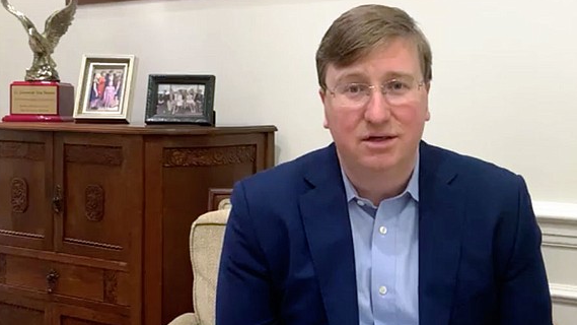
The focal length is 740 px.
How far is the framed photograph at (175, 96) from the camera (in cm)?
223.0
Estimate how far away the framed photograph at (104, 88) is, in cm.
230.3
